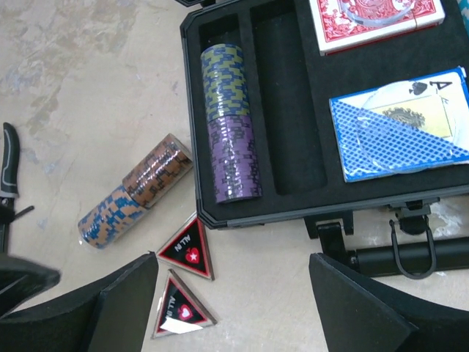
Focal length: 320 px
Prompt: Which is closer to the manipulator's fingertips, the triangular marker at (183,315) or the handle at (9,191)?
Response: The triangular marker

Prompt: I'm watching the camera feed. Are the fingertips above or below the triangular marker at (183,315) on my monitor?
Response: Above

